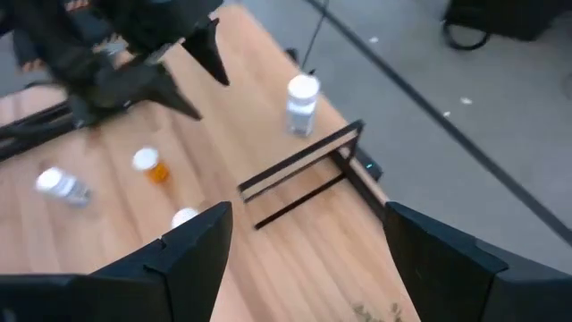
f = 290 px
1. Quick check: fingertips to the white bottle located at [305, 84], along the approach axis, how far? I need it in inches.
About 11.9 in.
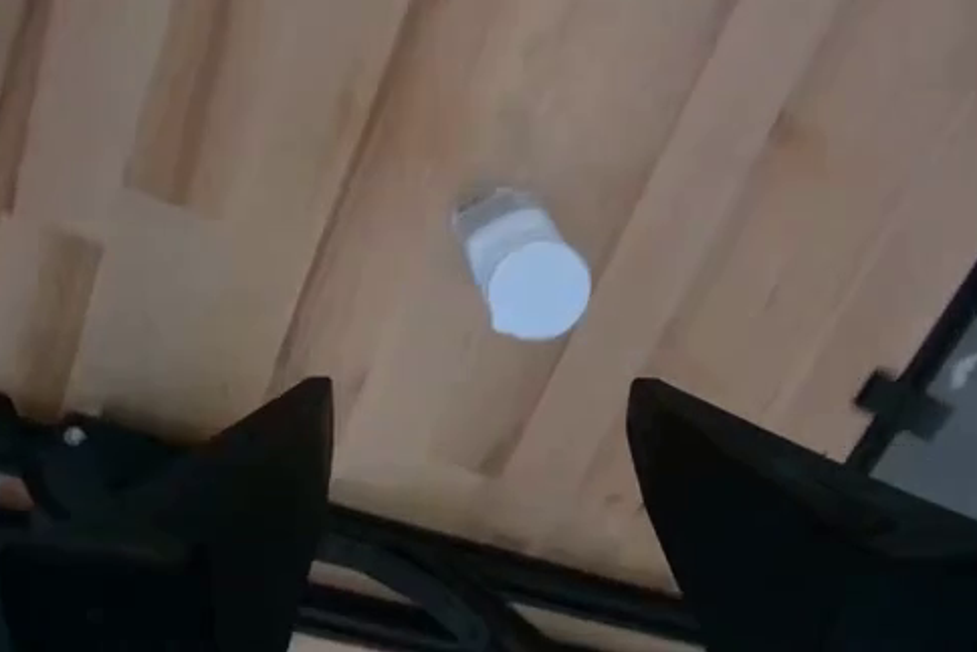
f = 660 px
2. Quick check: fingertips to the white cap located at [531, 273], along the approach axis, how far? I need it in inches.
About 5.3 in.
